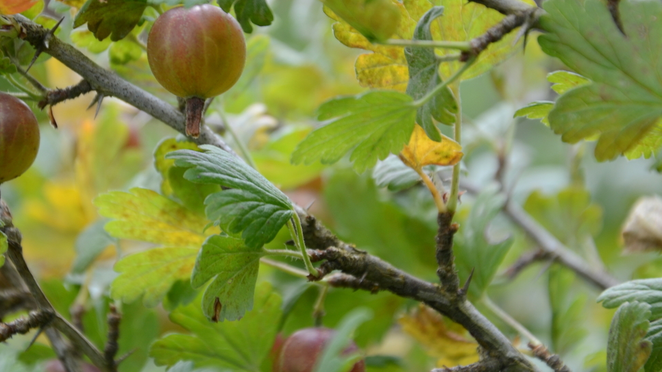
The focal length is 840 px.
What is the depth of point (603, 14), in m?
0.137
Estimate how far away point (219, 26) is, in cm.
14.7
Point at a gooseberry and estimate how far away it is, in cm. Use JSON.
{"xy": [197, 56], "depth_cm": 14.5}
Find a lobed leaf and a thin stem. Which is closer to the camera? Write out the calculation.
Lobed leaf: at (239, 198), depth ~ 14.4 cm
Thin stem: at (456, 168), depth ~ 16.6 cm
Comparison: 14.4 < 16.6
Answer: lobed leaf
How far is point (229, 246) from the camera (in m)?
0.147
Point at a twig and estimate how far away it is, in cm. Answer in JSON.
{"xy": [111, 81], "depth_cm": 16.7}
